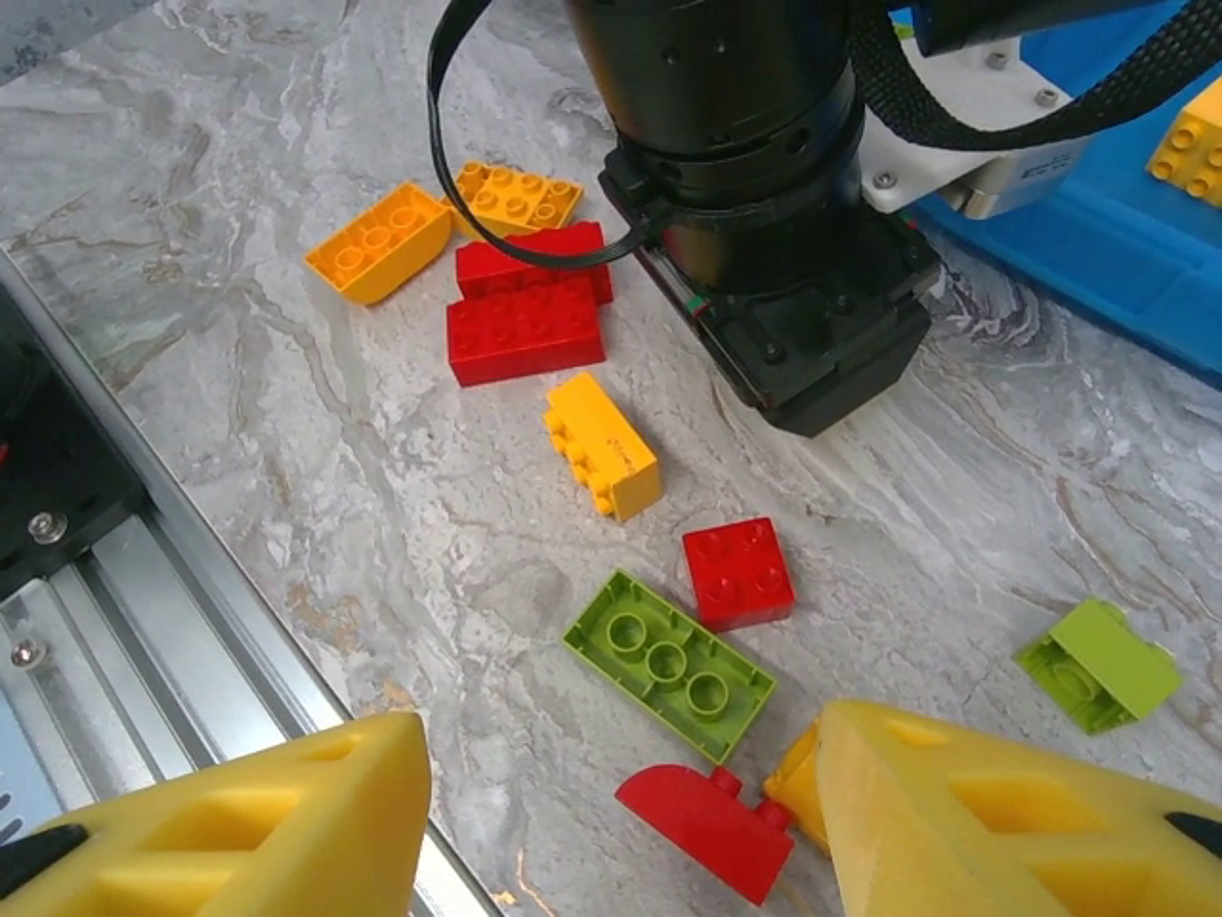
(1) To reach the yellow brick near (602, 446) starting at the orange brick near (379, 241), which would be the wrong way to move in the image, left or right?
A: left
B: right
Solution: A
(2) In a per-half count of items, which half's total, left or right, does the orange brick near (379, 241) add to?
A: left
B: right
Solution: A
